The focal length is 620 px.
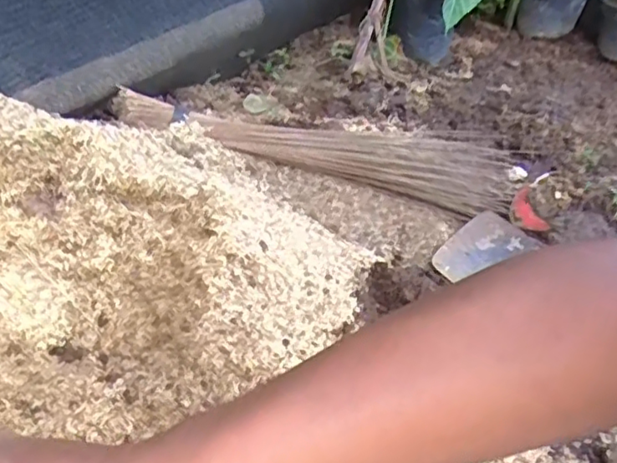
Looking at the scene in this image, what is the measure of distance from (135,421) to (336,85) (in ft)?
3.017

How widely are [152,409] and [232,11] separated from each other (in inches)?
26.64

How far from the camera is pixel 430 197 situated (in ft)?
3.119

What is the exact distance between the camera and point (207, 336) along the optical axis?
2.030 ft

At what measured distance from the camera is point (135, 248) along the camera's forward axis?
27.64 inches

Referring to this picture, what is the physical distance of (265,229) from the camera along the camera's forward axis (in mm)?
730

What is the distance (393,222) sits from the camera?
3.104 ft

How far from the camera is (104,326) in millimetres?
685

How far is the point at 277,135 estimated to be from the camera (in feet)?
2.984

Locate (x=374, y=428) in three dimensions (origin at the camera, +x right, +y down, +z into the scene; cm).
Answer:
(2.8, 8.3, 26.2)

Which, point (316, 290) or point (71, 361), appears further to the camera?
point (316, 290)

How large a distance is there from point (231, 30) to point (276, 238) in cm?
48.0

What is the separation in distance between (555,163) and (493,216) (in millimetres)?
304

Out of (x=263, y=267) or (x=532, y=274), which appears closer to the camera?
(x=532, y=274)

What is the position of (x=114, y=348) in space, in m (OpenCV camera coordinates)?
(-0.211, 0.128, 0.677)

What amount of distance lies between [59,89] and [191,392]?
422mm

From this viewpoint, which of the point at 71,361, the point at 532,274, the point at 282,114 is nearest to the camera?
the point at 532,274

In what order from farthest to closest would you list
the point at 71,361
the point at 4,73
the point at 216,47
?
the point at 216,47 → the point at 4,73 → the point at 71,361

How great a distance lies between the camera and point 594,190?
1.099 metres

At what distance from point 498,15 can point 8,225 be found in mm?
1428

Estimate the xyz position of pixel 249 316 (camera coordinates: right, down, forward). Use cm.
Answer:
(-6.1, 8.8, 64.1)

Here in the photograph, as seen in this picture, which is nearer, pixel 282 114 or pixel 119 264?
pixel 119 264

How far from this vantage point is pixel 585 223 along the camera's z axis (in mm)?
1043
